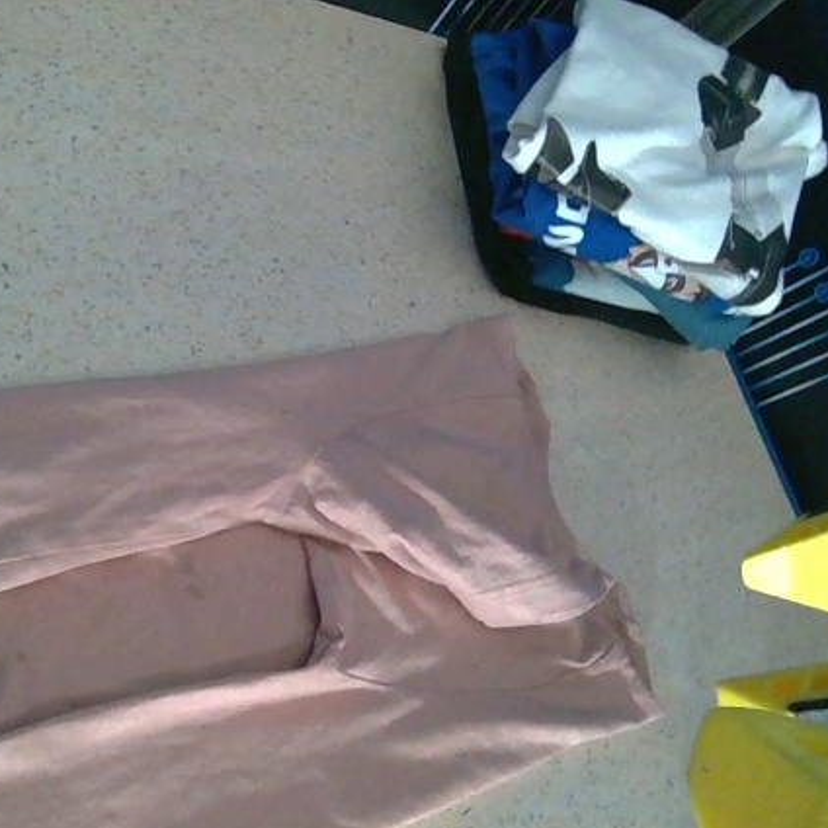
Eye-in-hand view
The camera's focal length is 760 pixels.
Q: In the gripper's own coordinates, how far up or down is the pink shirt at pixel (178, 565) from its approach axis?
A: 14.5 cm down.
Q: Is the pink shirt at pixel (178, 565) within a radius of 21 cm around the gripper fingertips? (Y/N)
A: N.
